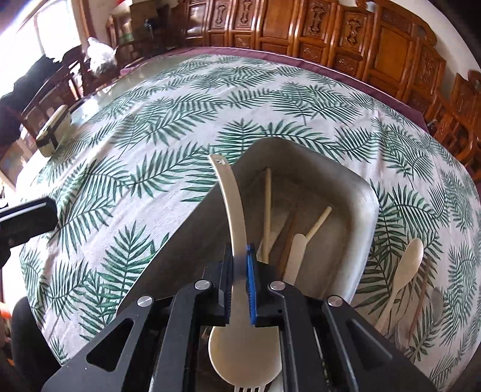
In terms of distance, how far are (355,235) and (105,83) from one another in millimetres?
1833

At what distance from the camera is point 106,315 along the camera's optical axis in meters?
0.13

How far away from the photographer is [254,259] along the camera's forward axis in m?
0.10

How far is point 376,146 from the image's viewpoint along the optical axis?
9.11 inches

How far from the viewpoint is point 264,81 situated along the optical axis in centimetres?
34.4

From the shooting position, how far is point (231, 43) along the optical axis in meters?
0.95

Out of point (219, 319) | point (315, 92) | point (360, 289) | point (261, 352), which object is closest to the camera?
point (219, 319)

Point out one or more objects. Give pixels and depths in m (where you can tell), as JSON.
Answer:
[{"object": "cream plastic spoon", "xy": [231, 205], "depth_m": 0.117}, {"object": "small lidded box", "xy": [54, 129]}, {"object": "wooden spoon", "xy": [406, 265]}, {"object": "metal tray", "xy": [370, 192], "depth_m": 0.128}]

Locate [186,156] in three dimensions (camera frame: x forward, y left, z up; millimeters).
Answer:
(226, 67, 60)

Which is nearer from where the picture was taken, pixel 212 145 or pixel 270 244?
pixel 270 244

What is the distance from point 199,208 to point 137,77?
62.0 centimetres

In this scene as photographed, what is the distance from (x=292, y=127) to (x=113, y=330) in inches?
11.40

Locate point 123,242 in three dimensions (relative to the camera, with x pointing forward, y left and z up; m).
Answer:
(0.168, 0.125, -0.041)

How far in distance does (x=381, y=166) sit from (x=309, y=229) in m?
0.17

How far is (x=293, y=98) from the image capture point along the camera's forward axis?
0.30 m

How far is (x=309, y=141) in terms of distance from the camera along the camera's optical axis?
23.6 centimetres

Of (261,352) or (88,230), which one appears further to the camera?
(88,230)

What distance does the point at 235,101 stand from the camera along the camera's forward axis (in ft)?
0.97
